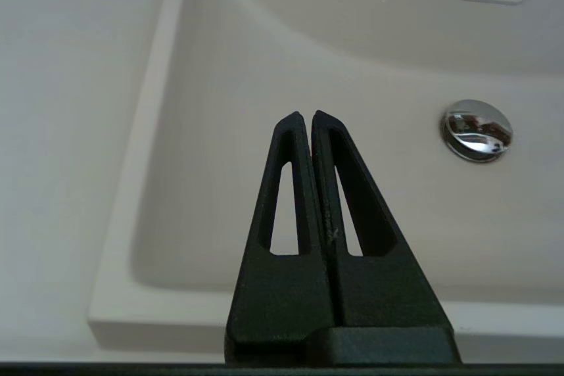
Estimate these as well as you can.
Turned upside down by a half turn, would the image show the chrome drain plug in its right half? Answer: No
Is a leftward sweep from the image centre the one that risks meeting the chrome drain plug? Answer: No
